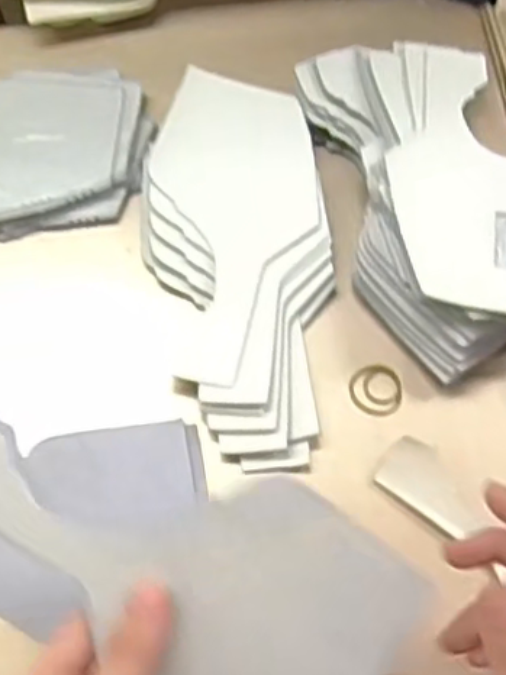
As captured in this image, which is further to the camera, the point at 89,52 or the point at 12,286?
the point at 89,52

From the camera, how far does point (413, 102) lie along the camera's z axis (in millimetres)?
503

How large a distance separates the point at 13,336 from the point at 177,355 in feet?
0.296

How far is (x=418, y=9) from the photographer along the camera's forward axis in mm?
564

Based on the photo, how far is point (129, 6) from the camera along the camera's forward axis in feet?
1.737

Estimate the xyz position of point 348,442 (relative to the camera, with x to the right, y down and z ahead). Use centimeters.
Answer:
(4.9, 5.4, 46.0)

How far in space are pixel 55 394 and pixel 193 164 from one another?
0.479 ft

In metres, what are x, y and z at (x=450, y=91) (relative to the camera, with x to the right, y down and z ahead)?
(0.111, -0.139, 0.509)

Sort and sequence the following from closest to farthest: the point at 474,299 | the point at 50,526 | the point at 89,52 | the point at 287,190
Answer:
the point at 50,526 < the point at 474,299 < the point at 287,190 < the point at 89,52

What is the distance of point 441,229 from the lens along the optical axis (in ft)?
1.509

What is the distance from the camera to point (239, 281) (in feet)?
1.547

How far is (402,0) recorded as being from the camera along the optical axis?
1.861 feet

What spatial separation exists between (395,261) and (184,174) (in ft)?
0.407

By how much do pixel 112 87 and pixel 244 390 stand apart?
0.199 metres

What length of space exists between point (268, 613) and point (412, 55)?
340mm

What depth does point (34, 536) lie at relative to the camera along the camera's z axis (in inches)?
12.62

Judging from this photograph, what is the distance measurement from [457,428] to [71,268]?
22.4 centimetres

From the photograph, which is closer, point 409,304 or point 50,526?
point 50,526

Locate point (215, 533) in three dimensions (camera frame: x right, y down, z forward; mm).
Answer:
(-14, 72, 326)

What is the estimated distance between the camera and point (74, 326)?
481mm

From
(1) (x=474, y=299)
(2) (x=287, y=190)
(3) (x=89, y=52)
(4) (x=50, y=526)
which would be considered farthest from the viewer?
(3) (x=89, y=52)

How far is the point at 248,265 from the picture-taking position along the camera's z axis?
0.474 meters

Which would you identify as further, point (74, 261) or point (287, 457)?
point (74, 261)
